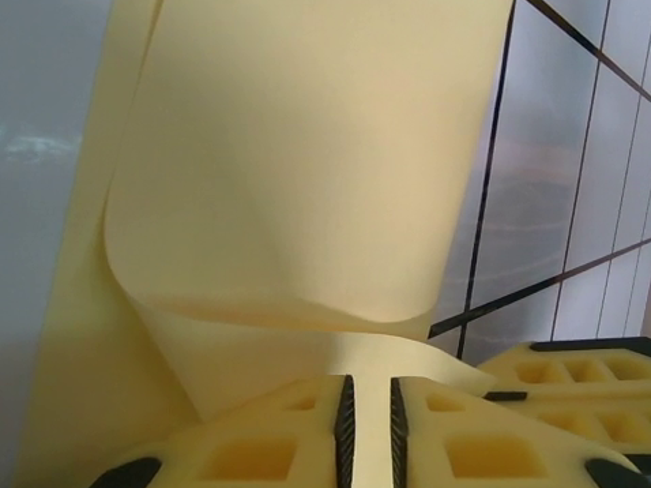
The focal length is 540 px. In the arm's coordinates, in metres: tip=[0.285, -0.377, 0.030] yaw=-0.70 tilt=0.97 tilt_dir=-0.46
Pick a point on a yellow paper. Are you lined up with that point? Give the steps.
Yellow paper: pixel (293, 83)
Spot straight below the gripper: (315, 375)
Offset right in the image ≈ 0.001 m
Offset up in the image ≈ 0.053 m
Image right, in the arm's axes = (cos(yaw), sin(yaw)) = (cos(-0.70), sin(-0.70)) = (0.765, -0.644)
Image up, in the arm's axes = (-sin(yaw), cos(yaw)) = (0.644, 0.765)
Move = offset right × image right + offset up × image up = 0.001 × (0.765, -0.644) + 0.053 × (0.644, 0.765) = (0.035, 0.040) m
Target = tip + move = (0.285, -0.377) + (0.035, 0.040) = (0.320, -0.337) m
Distance to move = √(0.035² + 0.040²) = 0.053 m
Lined up (within 0.02 m)? 0.053 ≥ 0.02, so no
